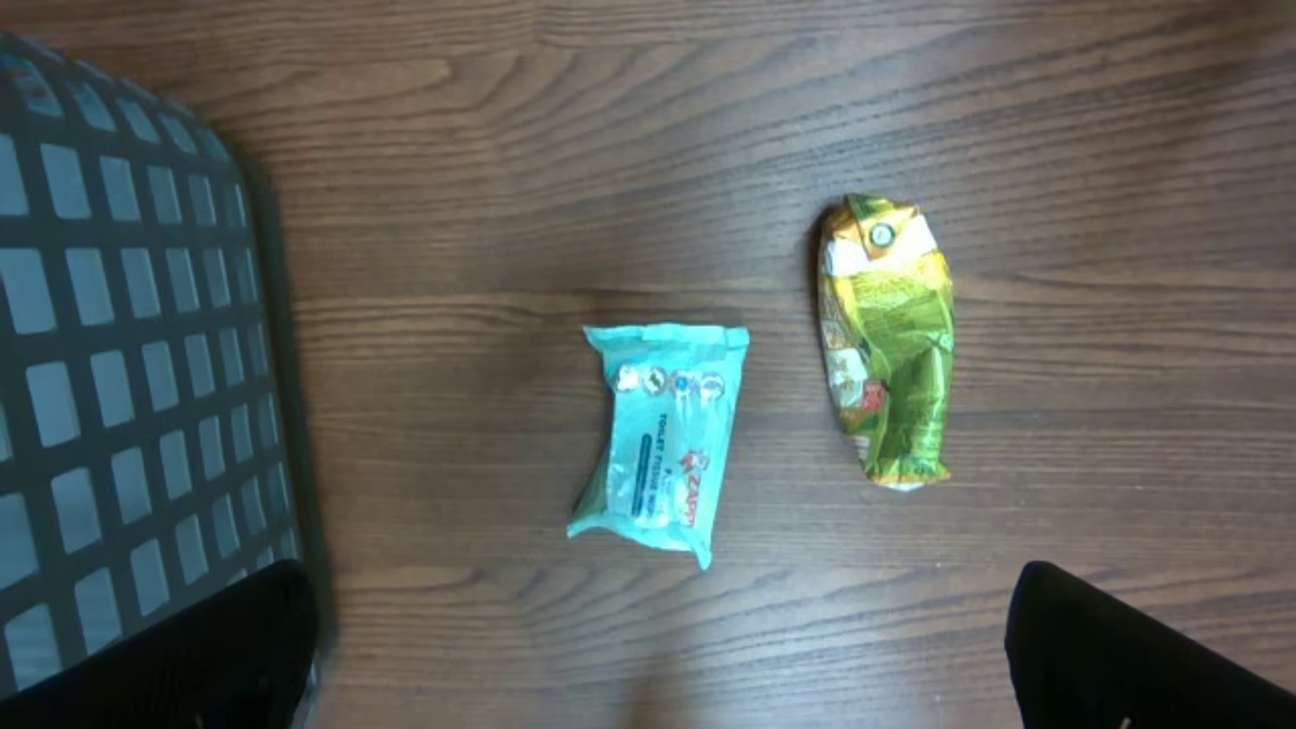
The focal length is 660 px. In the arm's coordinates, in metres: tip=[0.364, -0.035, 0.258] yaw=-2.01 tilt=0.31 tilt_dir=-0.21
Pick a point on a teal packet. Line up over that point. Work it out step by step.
Teal packet: pixel (673, 363)
Going straight down, the gripper lands at: (682, 358)
Offset right in the image ≈ -0.005 m
Offset up in the image ≈ -0.002 m
Image right, in the arm's axes = (cos(yaw), sin(yaw)) = (cos(-2.01), sin(-2.01)) = (-0.425, -0.905)
Image up, in the arm's axes = (-sin(yaw), cos(yaw)) = (0.905, -0.425)
Move = offset right * image right + offset up * image up = -0.005 * (-0.425, -0.905) + (-0.002) * (0.905, -0.425) = (0.000, 0.005) m
Target = tip + move = (0.364, -0.035) + (0.000, 0.005) = (0.364, -0.030) m
Length of the move = sqrt(0.000^2 + 0.005^2) = 0.005 m
Lined up before moving (within 0.02 m)? 0.005 < 0.02, so yes
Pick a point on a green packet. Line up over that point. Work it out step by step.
Green packet: pixel (883, 270)
Going straight down, the gripper lands at: (682, 358)
Offset right in the image ≈ 0.089 m
Offset up in the image ≈ 0.046 m
Image right, in the arm's axes = (cos(yaw), sin(yaw)) = (cos(-2.01), sin(-2.01)) = (-0.425, -0.905)
Image up, in the arm's axes = (-sin(yaw), cos(yaw)) = (0.905, -0.425)
Move = offset right * image right + offset up * image up = 0.089 * (-0.425, -0.905) + 0.046 * (0.905, -0.425) = (0.004, -0.100) m
Target = tip + move = (0.364, -0.035) + (0.004, -0.100) = (0.368, -0.135) m
Length of the move = sqrt(0.004^2 + (-0.100)^2) = 0.100 m
Lined up before moving (within 0.02 m)? 0.100 >= 0.02, so no
